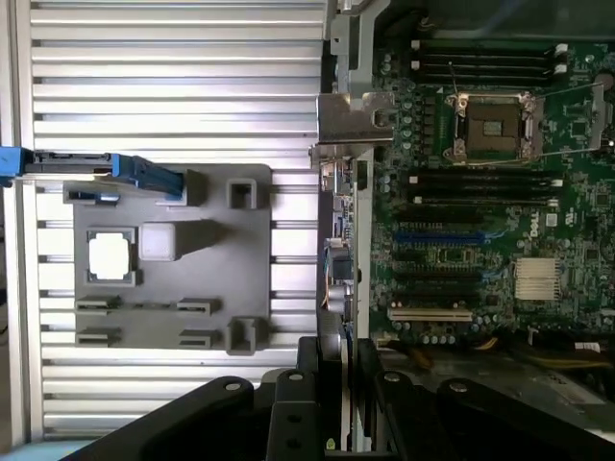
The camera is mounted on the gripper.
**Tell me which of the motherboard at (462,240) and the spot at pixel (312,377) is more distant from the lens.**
The motherboard at (462,240)

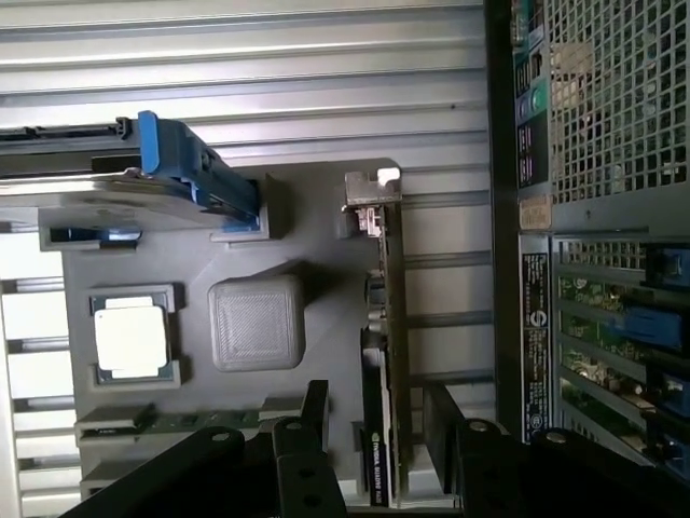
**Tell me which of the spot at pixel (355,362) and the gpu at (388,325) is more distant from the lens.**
The spot at pixel (355,362)

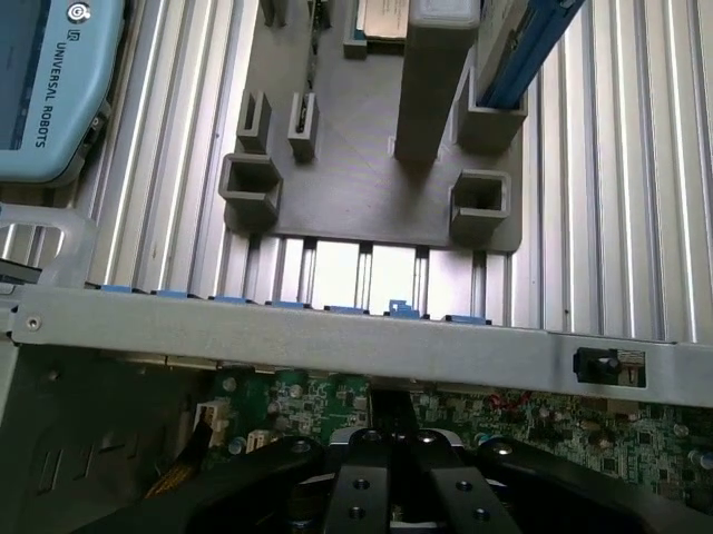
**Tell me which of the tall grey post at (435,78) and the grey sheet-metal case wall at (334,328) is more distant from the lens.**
The tall grey post

